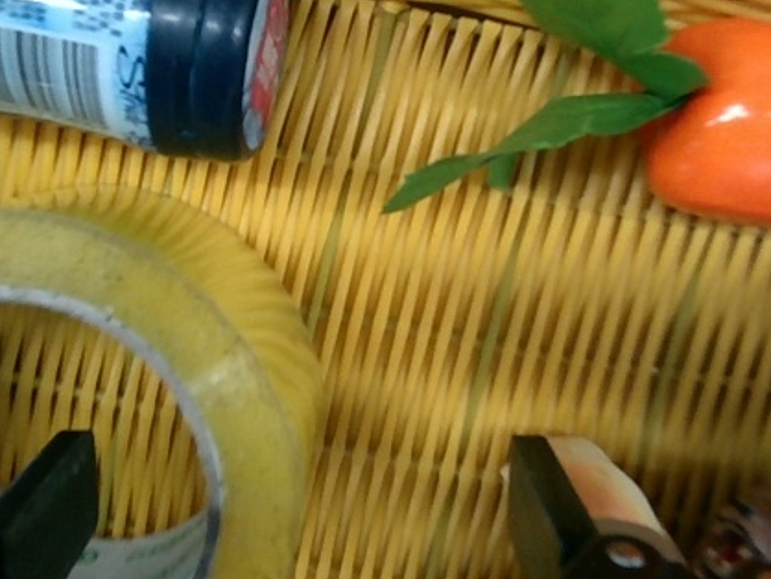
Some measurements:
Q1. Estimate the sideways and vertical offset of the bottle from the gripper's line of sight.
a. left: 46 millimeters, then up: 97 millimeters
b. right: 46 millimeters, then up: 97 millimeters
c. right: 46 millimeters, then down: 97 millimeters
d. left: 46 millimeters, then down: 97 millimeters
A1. a

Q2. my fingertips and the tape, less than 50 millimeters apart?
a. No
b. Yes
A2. b

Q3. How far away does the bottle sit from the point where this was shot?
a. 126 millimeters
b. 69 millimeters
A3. a

